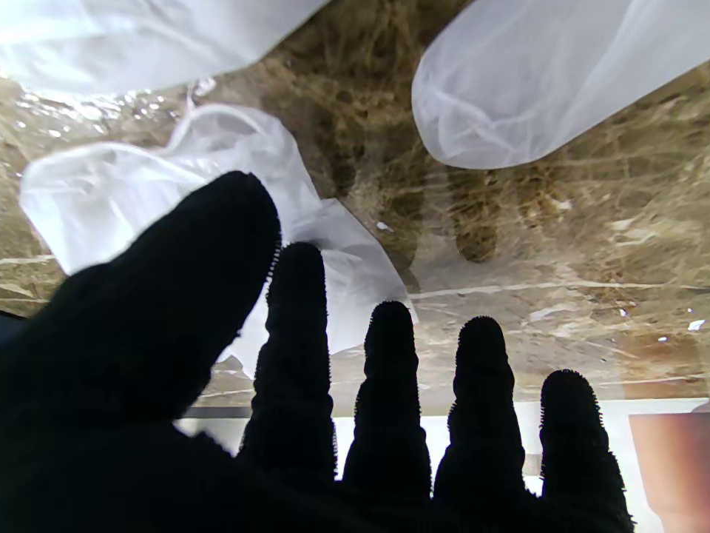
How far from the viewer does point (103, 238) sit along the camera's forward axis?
5.75 inches

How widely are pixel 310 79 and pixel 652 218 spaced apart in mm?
111

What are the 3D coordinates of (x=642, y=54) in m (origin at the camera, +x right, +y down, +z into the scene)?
(0.055, -0.040, 0.075)

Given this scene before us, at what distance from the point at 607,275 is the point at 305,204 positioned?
120 mm

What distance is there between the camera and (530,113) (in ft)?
0.270

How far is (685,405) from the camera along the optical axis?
35.3 centimetres

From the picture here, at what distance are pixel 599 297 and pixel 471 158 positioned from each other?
11.7 cm

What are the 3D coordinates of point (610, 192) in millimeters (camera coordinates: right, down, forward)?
(74, -21, 114)

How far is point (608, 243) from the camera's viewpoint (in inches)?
5.35

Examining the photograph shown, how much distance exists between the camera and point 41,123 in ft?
0.355

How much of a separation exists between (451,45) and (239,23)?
42mm

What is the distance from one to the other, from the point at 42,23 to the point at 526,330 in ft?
0.713

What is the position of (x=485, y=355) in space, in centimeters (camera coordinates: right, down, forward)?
(4.3, 2.9, 13.0)

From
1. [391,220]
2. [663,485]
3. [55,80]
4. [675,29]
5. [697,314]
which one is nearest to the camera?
[675,29]

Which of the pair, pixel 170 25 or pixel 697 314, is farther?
pixel 697 314

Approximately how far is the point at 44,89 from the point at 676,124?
5.90 inches

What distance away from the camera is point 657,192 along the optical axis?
4.42 inches

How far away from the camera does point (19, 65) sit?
0.303ft

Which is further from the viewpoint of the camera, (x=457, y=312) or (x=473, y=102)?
(x=457, y=312)

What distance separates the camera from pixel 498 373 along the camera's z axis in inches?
4.95

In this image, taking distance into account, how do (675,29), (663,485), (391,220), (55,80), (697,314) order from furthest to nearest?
(663,485)
(697,314)
(391,220)
(55,80)
(675,29)

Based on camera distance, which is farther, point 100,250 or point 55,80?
point 100,250

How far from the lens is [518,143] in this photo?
3.46 inches
